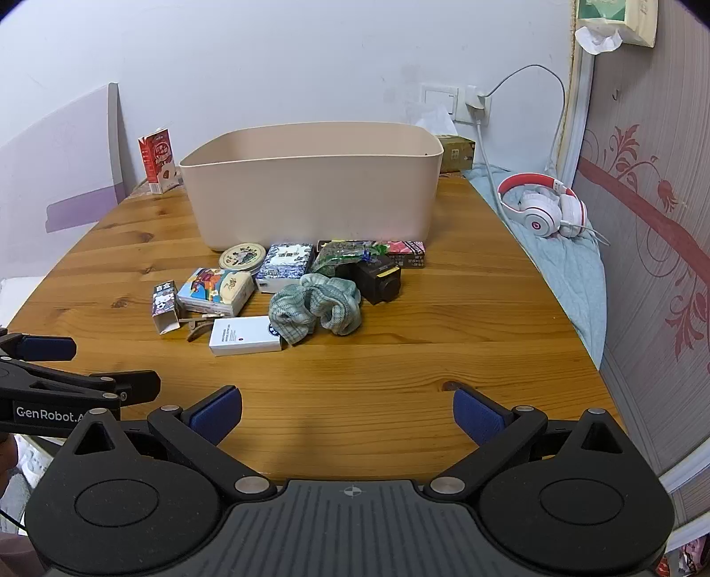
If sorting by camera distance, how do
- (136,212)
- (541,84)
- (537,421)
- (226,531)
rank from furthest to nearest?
(541,84)
(136,212)
(537,421)
(226,531)

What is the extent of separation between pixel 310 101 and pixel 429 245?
0.52 m

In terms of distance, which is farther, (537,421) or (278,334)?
(278,334)

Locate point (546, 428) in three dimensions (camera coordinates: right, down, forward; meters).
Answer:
(0.056, 0.034, 0.080)

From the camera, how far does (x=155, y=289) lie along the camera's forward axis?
0.29 meters

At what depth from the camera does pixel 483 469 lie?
62 millimetres

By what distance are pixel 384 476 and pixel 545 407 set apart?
0.14 metres

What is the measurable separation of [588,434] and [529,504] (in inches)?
1.59

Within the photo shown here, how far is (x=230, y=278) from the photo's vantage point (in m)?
0.30

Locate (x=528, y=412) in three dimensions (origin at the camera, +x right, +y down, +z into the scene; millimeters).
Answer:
(52, 30, 85)

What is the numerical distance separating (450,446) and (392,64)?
29.59 inches

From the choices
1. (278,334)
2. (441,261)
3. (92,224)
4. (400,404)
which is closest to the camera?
(400,404)

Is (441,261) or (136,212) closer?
(441,261)

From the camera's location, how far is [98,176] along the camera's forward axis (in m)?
0.64

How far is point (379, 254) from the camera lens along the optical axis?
11.80 inches

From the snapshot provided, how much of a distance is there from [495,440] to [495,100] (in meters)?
0.83

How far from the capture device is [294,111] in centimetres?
66.7

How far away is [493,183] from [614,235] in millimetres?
307

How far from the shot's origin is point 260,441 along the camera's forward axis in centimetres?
20.4

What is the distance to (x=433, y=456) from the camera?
0.641 feet

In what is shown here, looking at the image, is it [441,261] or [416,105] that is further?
[416,105]

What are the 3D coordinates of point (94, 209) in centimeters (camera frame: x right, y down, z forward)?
(-72.7, -28.7, 68.4)

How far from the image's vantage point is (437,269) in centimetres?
34.9
